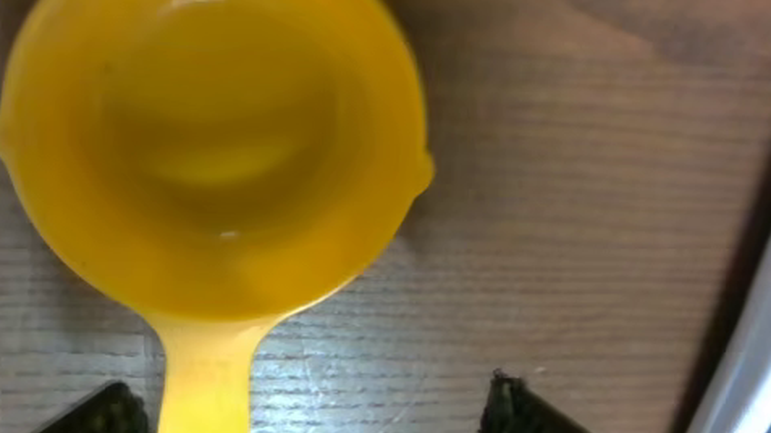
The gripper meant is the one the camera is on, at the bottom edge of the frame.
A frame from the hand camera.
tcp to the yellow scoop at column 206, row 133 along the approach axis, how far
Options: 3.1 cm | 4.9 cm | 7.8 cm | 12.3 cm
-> 3.1 cm
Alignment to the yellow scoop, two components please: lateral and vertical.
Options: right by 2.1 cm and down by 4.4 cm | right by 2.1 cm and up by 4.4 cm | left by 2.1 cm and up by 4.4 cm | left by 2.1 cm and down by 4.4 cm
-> left by 2.1 cm and up by 4.4 cm
